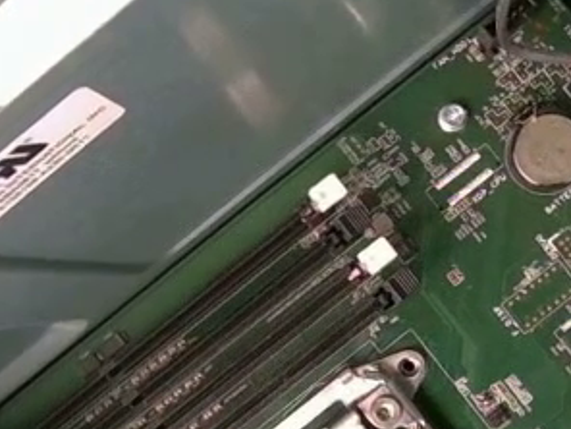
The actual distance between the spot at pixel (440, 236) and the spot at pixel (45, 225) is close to 11.1 cm.
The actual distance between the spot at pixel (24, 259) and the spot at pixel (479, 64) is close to 13.1 cm.
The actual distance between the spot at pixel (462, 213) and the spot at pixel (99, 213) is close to 10.2 cm.
